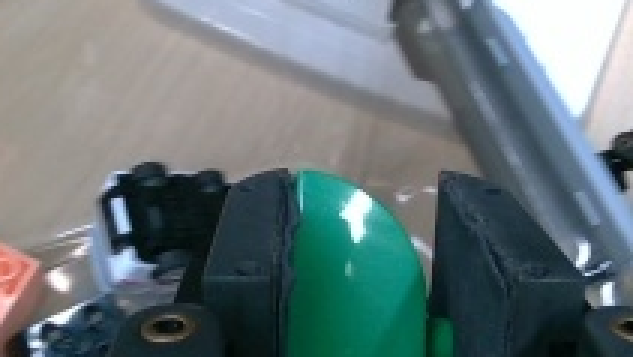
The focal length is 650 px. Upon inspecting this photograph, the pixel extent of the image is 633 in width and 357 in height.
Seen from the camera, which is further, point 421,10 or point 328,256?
point 421,10

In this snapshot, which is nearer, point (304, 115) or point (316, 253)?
point (316, 253)

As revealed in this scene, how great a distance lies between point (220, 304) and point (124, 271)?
0.512 feet

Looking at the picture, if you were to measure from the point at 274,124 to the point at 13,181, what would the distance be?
4.77 inches

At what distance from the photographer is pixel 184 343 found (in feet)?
0.223

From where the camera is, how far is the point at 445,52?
0.180m

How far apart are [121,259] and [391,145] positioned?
13.8cm

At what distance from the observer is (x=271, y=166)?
298 millimetres

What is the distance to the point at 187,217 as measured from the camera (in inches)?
9.32

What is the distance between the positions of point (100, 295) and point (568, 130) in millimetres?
192

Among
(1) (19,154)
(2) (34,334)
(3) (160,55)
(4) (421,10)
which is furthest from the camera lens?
(3) (160,55)

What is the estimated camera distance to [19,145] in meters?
0.293

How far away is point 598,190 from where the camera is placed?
16.1 centimetres

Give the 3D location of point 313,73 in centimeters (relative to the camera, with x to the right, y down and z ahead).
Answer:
(-0.2, -5.1, 31.8)

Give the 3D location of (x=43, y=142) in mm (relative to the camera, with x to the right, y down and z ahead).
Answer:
(-126, -17, 300)

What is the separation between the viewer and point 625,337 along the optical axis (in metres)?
0.069

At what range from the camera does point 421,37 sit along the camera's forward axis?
0.615 feet

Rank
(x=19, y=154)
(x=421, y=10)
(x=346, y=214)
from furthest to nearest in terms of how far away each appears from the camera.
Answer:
1. (x=19, y=154)
2. (x=421, y=10)
3. (x=346, y=214)

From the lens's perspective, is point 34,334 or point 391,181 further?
point 391,181

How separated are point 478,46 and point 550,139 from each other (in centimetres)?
3.2

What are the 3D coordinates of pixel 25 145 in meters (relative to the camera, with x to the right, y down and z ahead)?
(-0.133, -0.015, 0.295)

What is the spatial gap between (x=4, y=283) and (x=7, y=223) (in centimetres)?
4.6

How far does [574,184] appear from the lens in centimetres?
16.0
